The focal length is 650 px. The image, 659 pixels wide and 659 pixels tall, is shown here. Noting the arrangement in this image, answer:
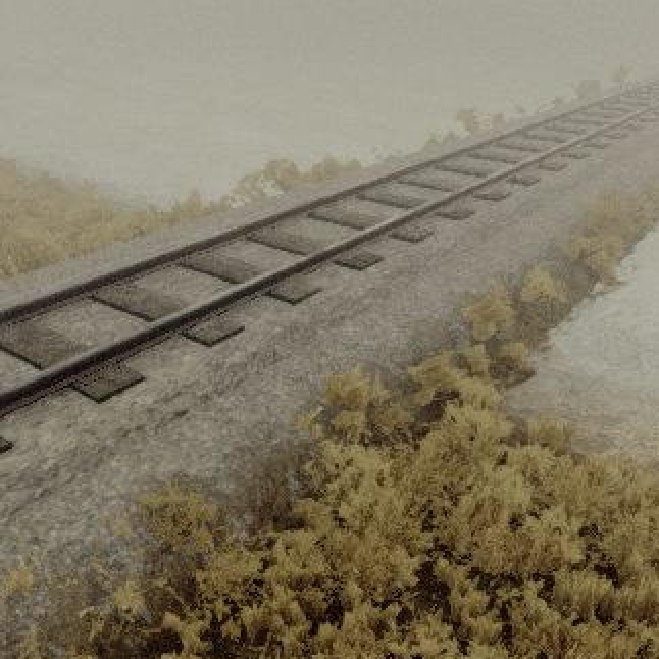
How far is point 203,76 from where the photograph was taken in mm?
34358

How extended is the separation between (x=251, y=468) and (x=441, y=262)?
5.22m

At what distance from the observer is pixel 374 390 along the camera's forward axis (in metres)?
6.28

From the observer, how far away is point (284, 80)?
1369 inches

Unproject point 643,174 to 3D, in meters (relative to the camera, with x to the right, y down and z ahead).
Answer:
(6.76, -3.19, 15.11)

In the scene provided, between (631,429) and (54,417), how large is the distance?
582cm

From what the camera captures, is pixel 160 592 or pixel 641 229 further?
pixel 641 229

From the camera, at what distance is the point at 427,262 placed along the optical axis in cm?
947

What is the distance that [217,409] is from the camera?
606cm

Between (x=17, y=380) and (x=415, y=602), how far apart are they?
4215 mm

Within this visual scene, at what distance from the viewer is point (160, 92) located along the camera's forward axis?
1155 inches

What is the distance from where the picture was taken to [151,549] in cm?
452

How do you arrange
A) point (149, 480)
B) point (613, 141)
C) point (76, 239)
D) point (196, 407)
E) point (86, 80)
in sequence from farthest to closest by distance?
point (86, 80), point (613, 141), point (76, 239), point (196, 407), point (149, 480)

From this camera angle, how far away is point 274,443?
225 inches

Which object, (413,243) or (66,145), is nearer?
(413,243)

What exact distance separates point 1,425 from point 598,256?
8951mm

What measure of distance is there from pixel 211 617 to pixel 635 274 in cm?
990

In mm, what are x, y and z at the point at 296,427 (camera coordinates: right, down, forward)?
(-308, 926, 5918)

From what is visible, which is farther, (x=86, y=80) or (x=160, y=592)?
(x=86, y=80)

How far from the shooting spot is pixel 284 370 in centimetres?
676

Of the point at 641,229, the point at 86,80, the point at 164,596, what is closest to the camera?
the point at 164,596

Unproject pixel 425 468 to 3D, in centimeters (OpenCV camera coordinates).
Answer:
(80, 119, 538)
